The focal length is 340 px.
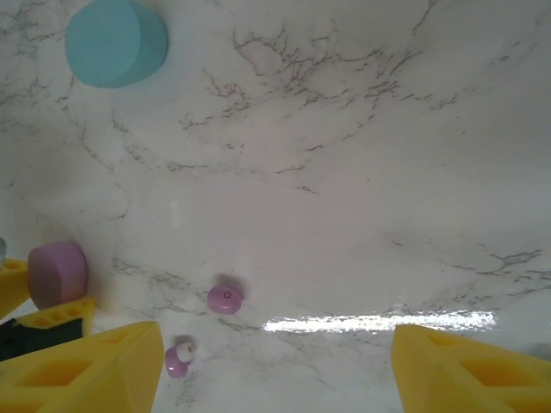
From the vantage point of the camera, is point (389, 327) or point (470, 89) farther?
point (389, 327)

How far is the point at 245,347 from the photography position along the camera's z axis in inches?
8.54

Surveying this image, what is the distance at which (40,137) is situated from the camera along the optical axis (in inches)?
10.12

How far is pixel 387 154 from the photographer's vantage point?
0.16 meters

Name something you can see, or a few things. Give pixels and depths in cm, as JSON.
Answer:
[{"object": "teal round case", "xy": [117, 38], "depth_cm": 17.5}]

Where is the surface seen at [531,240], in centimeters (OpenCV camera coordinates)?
(10.6, 1.3, 13.9)

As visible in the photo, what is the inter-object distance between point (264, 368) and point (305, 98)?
0.538 feet

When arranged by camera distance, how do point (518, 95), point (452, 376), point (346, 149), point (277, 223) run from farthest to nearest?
1. point (277, 223)
2. point (346, 149)
3. point (518, 95)
4. point (452, 376)

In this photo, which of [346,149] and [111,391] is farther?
[346,149]

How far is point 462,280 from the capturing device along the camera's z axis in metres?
0.15

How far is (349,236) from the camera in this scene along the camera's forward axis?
172 mm

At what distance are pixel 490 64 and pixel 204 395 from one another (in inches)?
10.21

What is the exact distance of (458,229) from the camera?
0.492ft

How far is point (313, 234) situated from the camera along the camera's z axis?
0.18m

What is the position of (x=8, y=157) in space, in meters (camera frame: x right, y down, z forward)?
(-0.223, -0.043, 0.281)

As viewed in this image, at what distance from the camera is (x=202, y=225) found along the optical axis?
0.21 m

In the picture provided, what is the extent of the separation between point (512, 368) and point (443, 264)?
9.3cm

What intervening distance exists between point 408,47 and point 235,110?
89 millimetres
